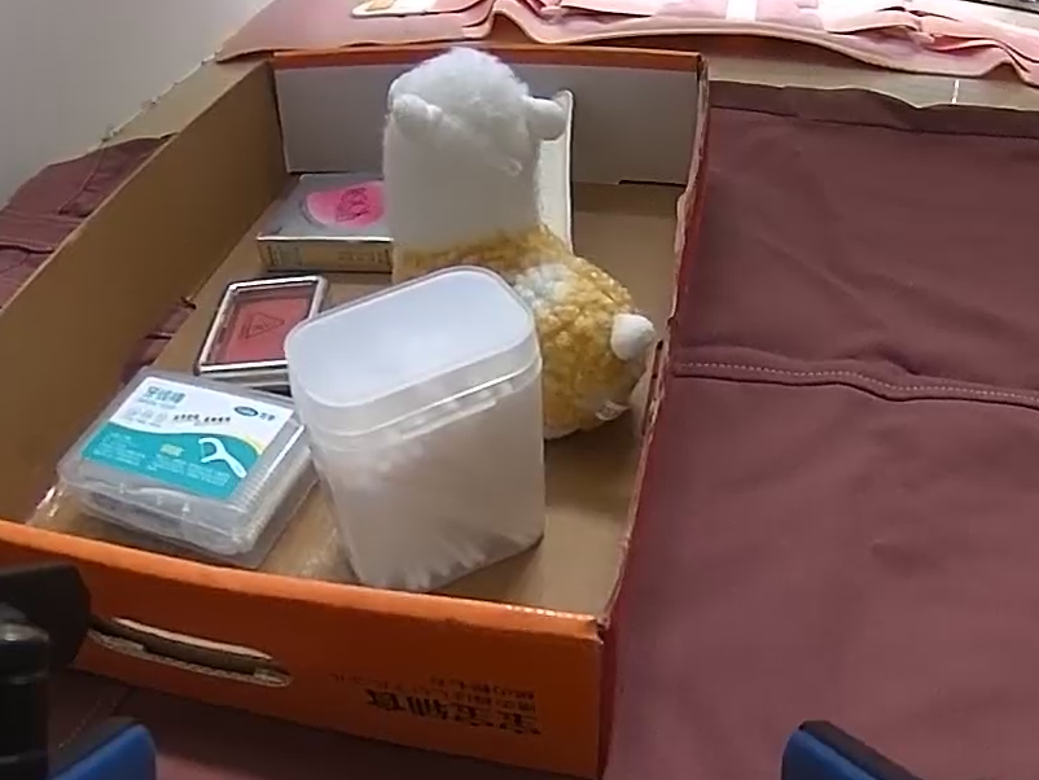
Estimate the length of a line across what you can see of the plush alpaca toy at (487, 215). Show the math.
Physical size ≈ 13.4 cm
Endpoints: (425, 63), (576, 429)
Size in the image = √((576 - 425)² + (429 - 63)²) = 396 px
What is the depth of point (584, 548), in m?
0.307
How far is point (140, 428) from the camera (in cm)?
32.6
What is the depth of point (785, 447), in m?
0.328
